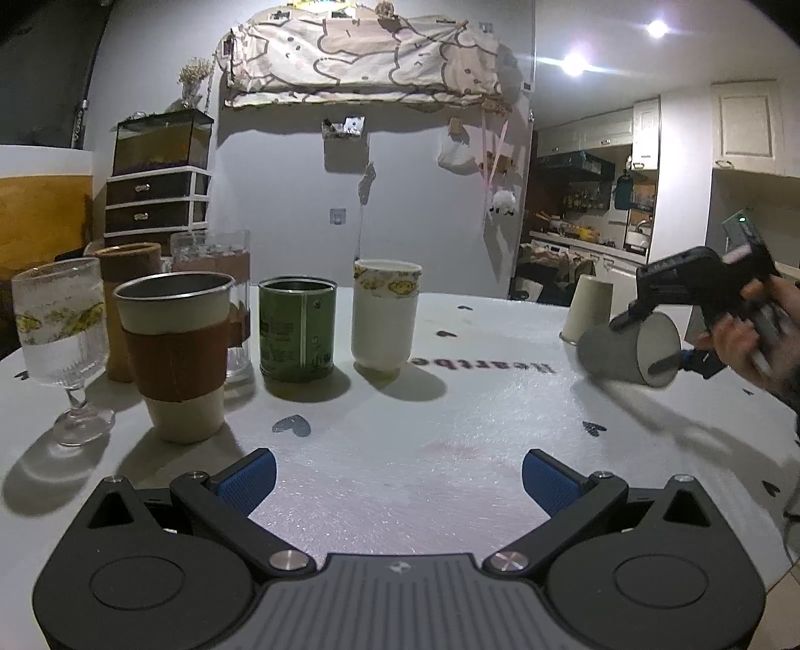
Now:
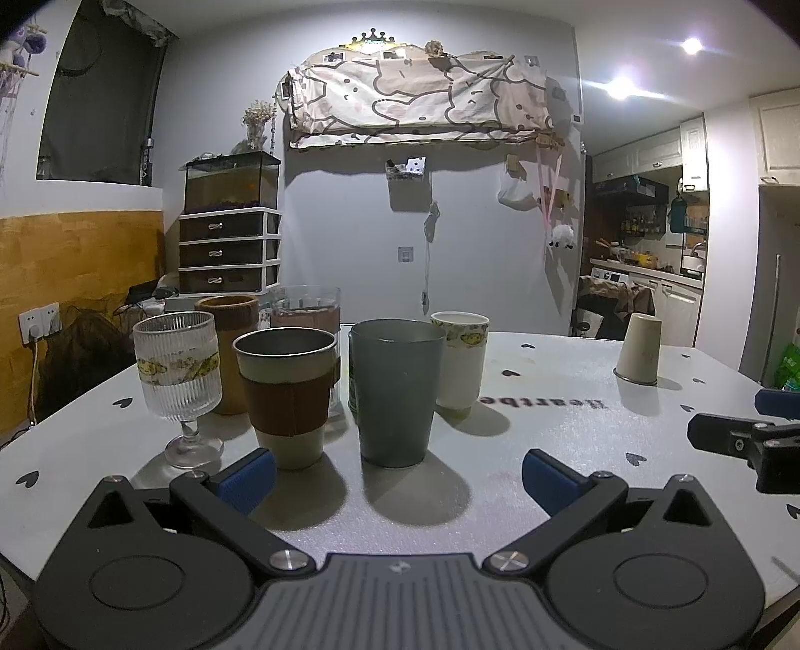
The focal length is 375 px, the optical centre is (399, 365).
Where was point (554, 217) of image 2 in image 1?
[496, 183]
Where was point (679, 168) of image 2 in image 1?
[628, 146]
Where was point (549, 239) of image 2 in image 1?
[489, 204]
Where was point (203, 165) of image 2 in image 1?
[134, 124]
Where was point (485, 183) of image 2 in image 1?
[425, 146]
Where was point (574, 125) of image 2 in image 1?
[524, 92]
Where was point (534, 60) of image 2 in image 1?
[489, 26]
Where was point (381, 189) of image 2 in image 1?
[316, 149]
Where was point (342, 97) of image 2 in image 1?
[283, 54]
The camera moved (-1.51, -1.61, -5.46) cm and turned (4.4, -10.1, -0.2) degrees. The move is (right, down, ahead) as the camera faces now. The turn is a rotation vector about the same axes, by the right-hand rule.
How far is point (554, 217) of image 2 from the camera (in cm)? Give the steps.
Match in image 1: (496, 183)
Lens distortion: too large to triangulate
Estimated depth ≈ 119.0 cm
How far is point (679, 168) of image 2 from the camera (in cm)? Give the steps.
Match in image 1: (628, 146)
Lens distortion: too large to triangulate
Estimated depth ≈ 169.1 cm
